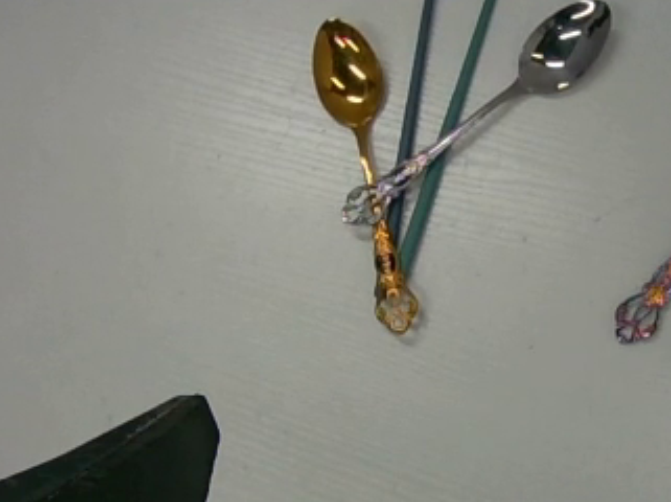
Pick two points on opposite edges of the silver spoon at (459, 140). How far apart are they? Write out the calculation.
Physical size ~ 15.7 cm
Edges: (364, 224), (608, 9)
Apparent size = sqrt((608 - 364)**2 + (224 - 9)**2) = 325 px
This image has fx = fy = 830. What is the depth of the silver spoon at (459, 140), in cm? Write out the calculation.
Distance from the camera = focal length * physical size / apparent size = 830 * 15.7 / 325 = 40.1 cm
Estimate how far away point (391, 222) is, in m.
0.408
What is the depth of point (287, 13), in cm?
44.0
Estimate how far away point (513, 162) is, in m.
0.407
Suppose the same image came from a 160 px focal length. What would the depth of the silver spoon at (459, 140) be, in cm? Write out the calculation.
Distance from the camera = focal length * physical size / apparent size = 160 * 15.7 / 325 = 7.7 cm
